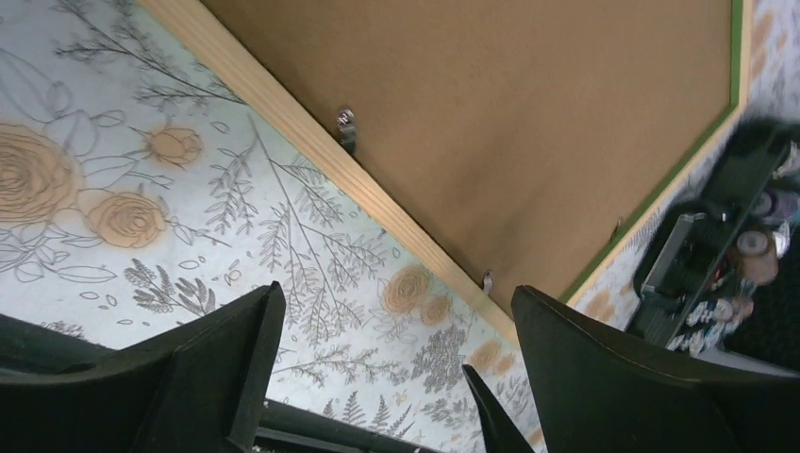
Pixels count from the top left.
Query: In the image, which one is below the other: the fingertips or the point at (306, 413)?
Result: The point at (306, 413).
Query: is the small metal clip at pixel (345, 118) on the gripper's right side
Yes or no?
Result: No.
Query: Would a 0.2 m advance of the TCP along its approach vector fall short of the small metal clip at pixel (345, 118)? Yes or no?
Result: No.
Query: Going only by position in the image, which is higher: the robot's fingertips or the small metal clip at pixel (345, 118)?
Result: The small metal clip at pixel (345, 118).
